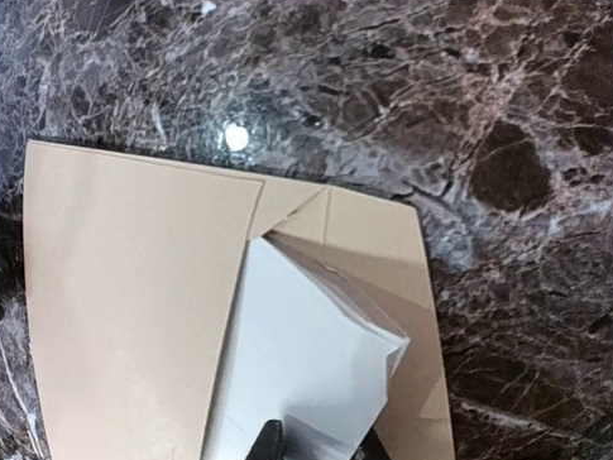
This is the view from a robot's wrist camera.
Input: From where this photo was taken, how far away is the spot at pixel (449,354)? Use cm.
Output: 8.6
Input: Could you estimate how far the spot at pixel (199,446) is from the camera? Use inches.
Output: 4.5
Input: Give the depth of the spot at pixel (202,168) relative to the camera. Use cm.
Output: 10.1
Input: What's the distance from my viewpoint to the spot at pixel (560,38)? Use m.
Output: 0.067
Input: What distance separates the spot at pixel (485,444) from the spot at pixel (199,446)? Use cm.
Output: 8.0
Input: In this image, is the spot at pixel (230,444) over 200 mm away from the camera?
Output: Nope.
